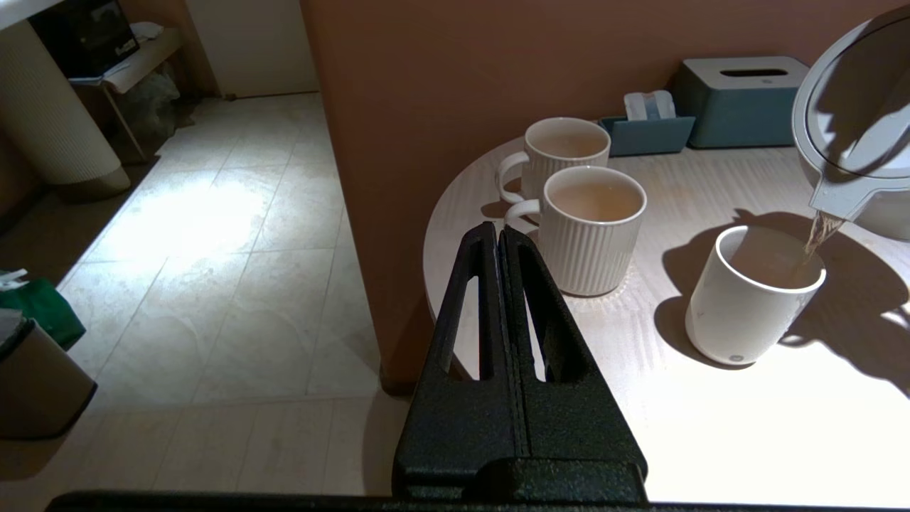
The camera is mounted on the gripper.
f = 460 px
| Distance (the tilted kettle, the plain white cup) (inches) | 6 |
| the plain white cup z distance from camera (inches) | 13 |
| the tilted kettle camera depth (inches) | 13 |
